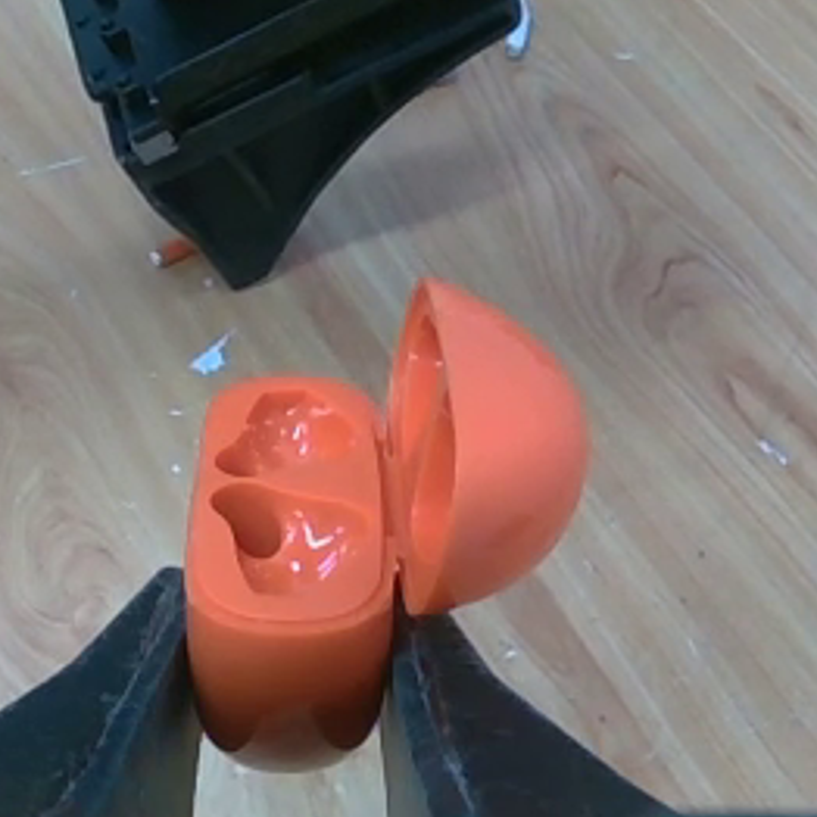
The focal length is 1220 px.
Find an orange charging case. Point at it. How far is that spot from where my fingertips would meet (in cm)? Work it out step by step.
Where the fingertips would meet: at (293, 604), depth ≈ 14.9 cm
Orange charging case: at (332, 497), depth ≈ 12.4 cm
Ahead = object depth - fingertip depth = 12.4 - 14.9 = -2.5 cm
Right of the fingertips ≈ 0.5 cm
Down from the fingertips ≈ -1.4 cm
Straight-line distance = √(ahead² + right² + down²) = √((-2.5)² + 0.5² + (-1.4)²) = 2.9 cm
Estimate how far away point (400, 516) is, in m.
0.124
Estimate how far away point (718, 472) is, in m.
0.331
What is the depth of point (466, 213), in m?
0.381
